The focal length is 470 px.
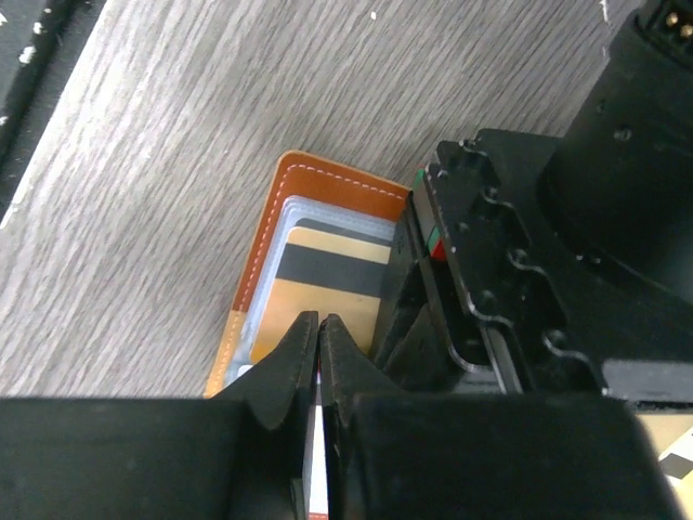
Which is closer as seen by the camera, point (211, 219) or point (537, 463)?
point (537, 463)

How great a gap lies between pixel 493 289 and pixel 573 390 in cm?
2.4

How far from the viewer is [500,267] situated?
0.099 meters

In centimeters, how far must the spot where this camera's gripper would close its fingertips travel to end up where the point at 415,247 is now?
4.2

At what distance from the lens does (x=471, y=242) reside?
10.5 centimetres

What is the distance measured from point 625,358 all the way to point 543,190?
0.043 meters

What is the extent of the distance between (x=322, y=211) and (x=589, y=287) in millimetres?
80

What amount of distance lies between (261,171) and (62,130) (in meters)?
0.055

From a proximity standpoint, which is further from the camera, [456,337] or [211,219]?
[211,219]

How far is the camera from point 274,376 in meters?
0.091

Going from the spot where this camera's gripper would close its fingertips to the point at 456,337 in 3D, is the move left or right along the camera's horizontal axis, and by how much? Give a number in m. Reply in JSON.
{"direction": "right", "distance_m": 0.033}

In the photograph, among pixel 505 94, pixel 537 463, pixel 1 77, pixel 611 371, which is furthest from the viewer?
pixel 505 94

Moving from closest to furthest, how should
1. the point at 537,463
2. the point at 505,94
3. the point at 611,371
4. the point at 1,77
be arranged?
the point at 537,463, the point at 611,371, the point at 1,77, the point at 505,94

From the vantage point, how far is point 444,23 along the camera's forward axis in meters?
0.135

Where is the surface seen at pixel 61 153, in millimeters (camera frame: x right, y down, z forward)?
(-79, -30, 126)

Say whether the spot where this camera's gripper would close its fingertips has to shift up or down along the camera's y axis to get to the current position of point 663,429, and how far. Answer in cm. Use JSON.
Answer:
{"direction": "down", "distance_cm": 4.6}

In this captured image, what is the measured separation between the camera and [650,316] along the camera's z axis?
92 millimetres

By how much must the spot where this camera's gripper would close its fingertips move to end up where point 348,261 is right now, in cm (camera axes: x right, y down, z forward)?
(1.0, -1.9, 0.8)

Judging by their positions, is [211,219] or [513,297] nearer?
[513,297]

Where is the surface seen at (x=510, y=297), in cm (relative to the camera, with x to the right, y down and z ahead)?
(3.3, 0.8, 9.6)

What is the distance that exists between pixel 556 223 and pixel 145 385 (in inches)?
5.68

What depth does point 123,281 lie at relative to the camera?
0.147 meters

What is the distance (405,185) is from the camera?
0.505ft

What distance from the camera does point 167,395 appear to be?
170mm

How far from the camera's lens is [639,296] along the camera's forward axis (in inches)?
3.68

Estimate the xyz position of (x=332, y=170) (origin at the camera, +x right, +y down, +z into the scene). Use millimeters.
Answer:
(-4, -28, 145)
